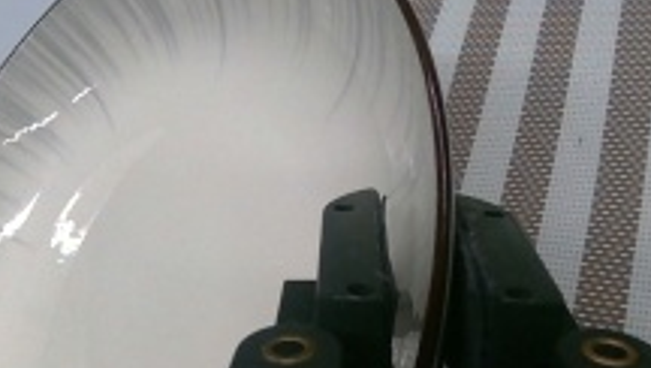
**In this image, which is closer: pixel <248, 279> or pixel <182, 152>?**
Pixel <248, 279>.

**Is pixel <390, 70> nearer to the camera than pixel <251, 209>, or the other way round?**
Pixel <390, 70>.

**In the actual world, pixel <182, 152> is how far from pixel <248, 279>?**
Around 43 millimetres.

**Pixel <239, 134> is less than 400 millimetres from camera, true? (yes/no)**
Yes.

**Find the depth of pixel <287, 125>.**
Around 152 millimetres.

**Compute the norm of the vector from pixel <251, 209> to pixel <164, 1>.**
Around 60 millimetres.

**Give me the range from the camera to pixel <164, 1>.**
Around 173 millimetres.

